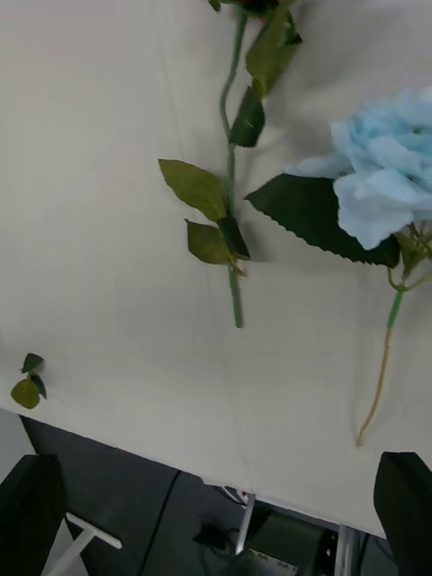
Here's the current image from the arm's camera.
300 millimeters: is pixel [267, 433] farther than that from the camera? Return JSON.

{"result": true}

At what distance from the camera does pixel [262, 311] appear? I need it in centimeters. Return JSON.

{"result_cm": 32.1}

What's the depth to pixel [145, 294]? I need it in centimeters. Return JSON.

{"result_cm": 38.9}

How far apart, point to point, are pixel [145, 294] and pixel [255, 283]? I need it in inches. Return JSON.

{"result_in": 5.3}

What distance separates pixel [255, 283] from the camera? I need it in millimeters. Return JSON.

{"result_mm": 314}

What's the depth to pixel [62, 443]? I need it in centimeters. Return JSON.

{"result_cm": 238.5}

